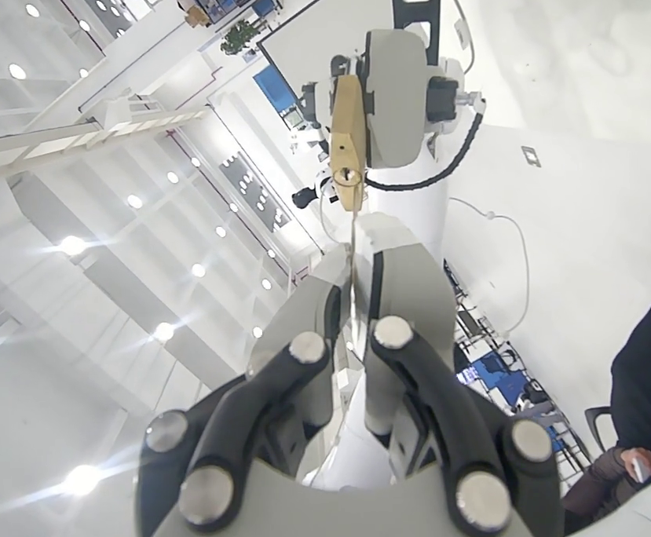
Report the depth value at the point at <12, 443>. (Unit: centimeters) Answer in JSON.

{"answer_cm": 299.2}

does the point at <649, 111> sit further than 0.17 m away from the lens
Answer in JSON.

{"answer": true}

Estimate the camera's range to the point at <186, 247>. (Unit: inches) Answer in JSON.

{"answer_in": 208.2}

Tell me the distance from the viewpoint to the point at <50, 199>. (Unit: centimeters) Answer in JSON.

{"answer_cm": 390.6}

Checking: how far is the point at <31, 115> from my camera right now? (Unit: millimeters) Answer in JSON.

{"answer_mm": 3836}

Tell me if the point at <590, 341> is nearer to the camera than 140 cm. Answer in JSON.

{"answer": false}

